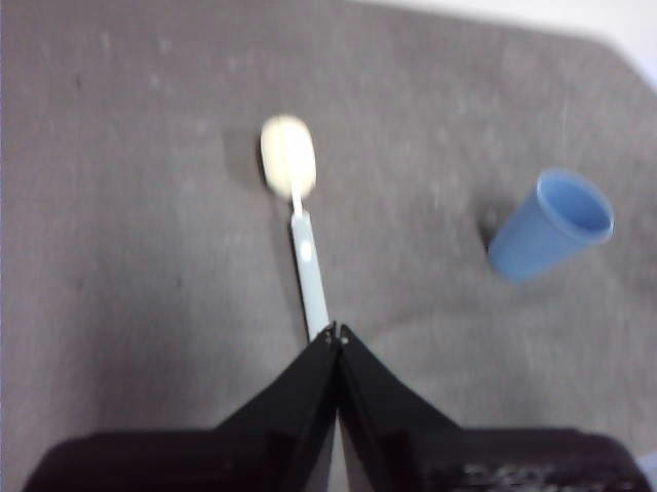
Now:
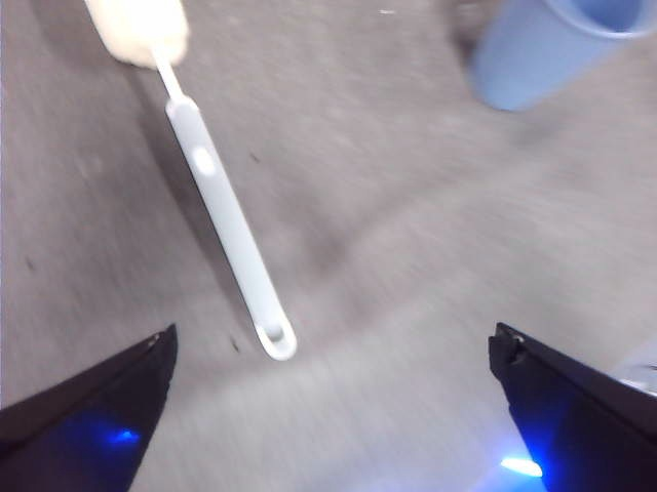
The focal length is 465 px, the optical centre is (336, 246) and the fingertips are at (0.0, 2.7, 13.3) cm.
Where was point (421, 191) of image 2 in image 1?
[443, 311]
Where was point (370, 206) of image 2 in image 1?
[405, 311]
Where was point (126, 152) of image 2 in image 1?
[257, 237]
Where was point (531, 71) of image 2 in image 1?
[529, 253]
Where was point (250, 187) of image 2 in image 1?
[330, 276]
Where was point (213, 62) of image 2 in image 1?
[322, 203]
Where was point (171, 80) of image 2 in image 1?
[298, 203]
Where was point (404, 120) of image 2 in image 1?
[439, 266]
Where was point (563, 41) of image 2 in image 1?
[551, 237]
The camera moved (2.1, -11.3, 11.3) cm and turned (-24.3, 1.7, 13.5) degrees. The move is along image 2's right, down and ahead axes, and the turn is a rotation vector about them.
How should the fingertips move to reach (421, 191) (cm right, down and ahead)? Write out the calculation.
Same point in image 1: (443, 311)
Lens distortion: small
With the camera's turn undone = (443, 311) rotated by (24.3, -1.7, -13.5) degrees = (421, 85)
Disparity in y = 85 − 191 = -106 px
Pixels from centre = 85 − 246 = -161 px
Depth = (focal length × move down − pixels from centre × move ahead) ÷ disparity = (465 × (-11.3) − (-161) × 11.3) ÷ (-106) = (-5254.5 − (-1819.3)) ÷ (-106) = -3435.2 ÷ (-106) = 32.4 cm
Right of the camera = (x − centre x) × depth ÷ focal length = (421 − 336) × 32.4 ÷ 465 = 5.9 cm
Down from the camera = (y − centre y) × depth ÷ focal length = (191 − 246) × 32.4 ÷ 465 = -3.8 cm
Offset = (right, down, depth) − fingertips = (5.9, -3.8, 32.4) − (0.0, 2.7, 13.3) = (5.9, -6.5, 19.1) cm
Between the fingers? no
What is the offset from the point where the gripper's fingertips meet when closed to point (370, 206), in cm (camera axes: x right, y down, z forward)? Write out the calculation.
Same point in image 1: (405, 311)
Lens distortion: small
With the camera's turn undone = (405, 311) rotated by (24.3, -1.7, -13.5) degrees = (383, 94)
Disparity in y = 94 − 206 = -112 px
Pixels from centre = 94 − 246 = -152 px
Depth = (focal length × move down − pixels from centre × move ahead) ÷ disparity = (465 × (-11.3) − (-152) × 11.3) ÷ (-112) = (-5254.5 − (-1717.6)) ÷ (-112) = -3536.9 ÷ (-112) = 31.6 cm
Right of the camera = (x − centre x) × depth ÷ focal length = (370 − 336) × 31.6 ÷ 465 = 2.3 cm
Down from the camera = (y − centre y) × depth ÷ focal length = (206 − 246) × 31.6 ÷ 465 = -2.7 cm
Offset = (right, down, depth) − fingertips = (2.3, -2.7, 31.6) − (0.0, 2.7, 13.3) = (2.3, -5.4, 18.3) cm
Between the fingers? no
